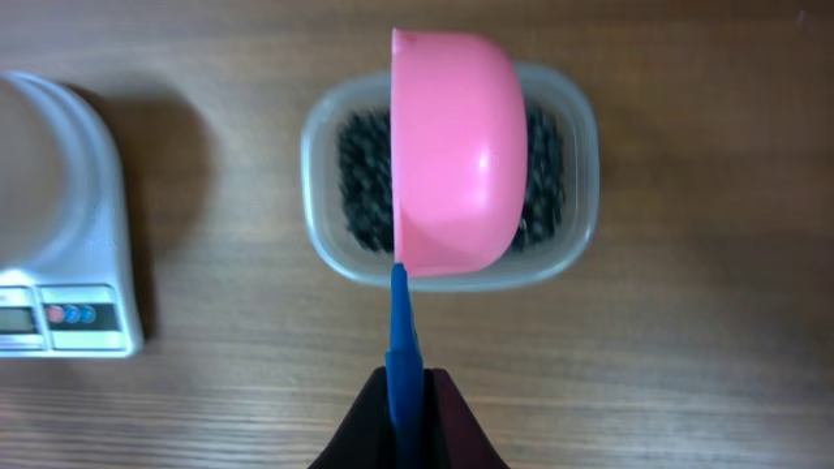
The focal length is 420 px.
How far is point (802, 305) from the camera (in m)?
0.279
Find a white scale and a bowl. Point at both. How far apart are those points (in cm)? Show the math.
White scale: at (68, 301), depth ≈ 32.6 cm
Bowl: at (531, 266), depth ≈ 23.4 cm
Gap across the image ≈ 33.6 cm
Depth gap = 32.6 - 23.4 = 9.2 cm
Distance = sqrt(gap across the image^2 + depth gap^2) = sqrt(33.6^2 + 9.2^2) = 34.8 cm
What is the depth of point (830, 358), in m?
0.281
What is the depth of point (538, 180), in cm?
25.2
